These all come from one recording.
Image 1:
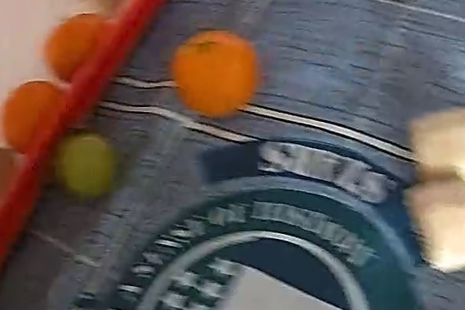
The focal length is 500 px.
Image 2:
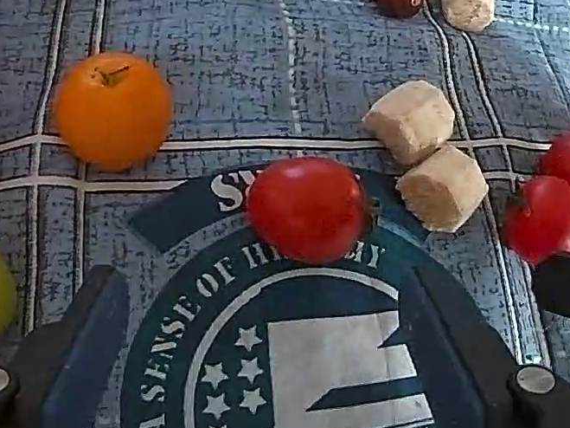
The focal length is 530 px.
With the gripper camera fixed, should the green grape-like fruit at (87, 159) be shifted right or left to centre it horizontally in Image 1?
right
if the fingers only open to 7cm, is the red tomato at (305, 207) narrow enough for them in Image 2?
Yep
